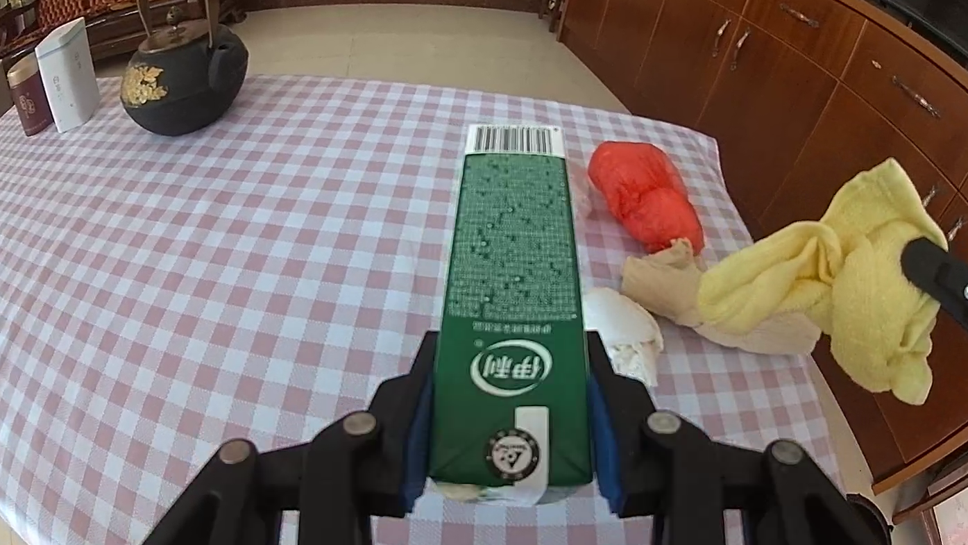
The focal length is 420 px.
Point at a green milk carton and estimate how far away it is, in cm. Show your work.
Position in the image: (511, 311)
Opposite edges: (442, 312), (581, 304)
Apparent size = √((581 - 442)² + (312 - 304)²) = 139 px
Actual size ≈ 3.6 cm
Depth = focal length · actual size / apparent size = 420 · 3.6 / 139 = 10.9 cm
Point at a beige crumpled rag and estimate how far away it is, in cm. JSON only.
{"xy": [667, 280], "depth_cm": 25.0}
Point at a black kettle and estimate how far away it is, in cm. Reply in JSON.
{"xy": [184, 85], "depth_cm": 28.2}
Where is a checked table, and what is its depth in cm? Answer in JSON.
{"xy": [209, 262], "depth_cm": 23.4}
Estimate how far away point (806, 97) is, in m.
0.802
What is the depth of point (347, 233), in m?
0.276
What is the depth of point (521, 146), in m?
0.150
